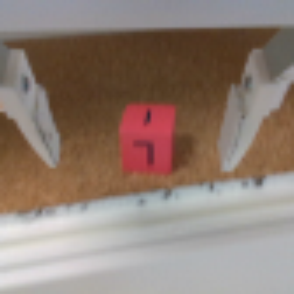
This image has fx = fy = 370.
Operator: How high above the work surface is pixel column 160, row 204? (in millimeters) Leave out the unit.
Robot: 0
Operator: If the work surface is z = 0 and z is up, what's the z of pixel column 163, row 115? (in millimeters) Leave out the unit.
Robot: 47
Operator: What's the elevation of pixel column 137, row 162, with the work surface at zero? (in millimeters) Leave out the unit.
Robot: 21
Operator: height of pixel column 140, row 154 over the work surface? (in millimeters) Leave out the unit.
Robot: 29
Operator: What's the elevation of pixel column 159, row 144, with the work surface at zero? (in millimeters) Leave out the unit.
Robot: 38
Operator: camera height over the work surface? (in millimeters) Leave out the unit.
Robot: 192
